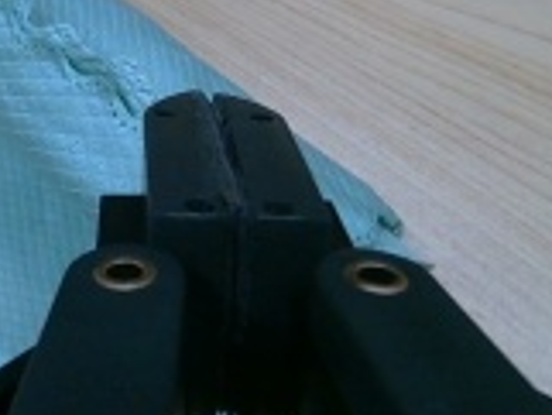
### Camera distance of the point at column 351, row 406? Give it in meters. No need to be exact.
About 0.07m.

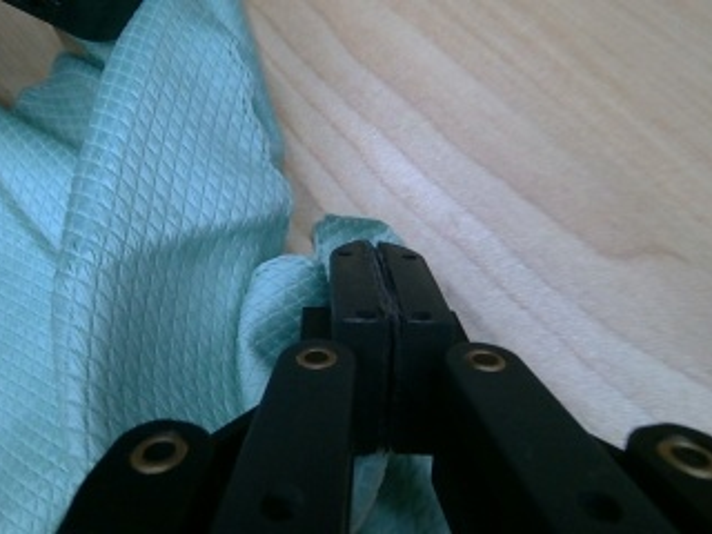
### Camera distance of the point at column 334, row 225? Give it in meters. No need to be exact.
About 0.12m.

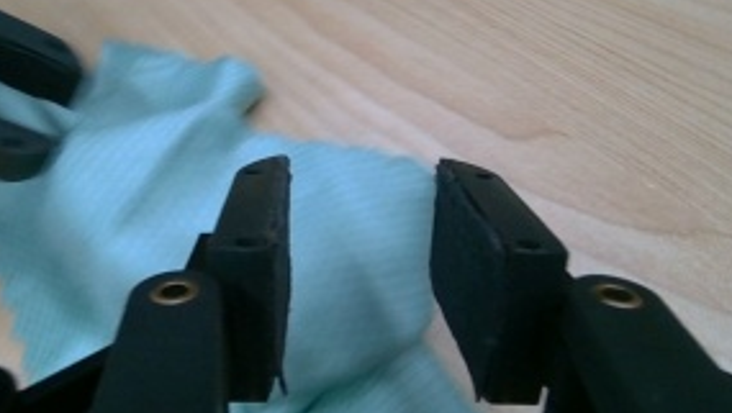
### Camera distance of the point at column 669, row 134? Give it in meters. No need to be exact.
About 0.18m.

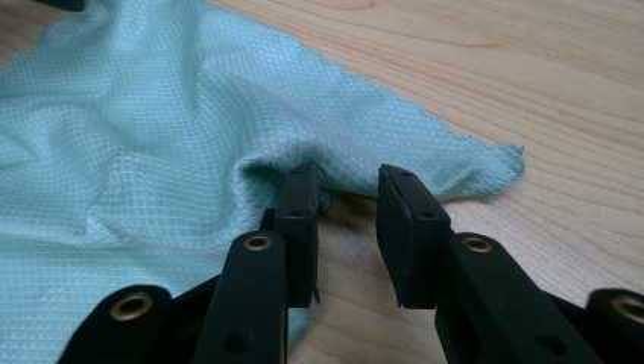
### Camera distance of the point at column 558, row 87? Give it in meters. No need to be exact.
About 0.14m.

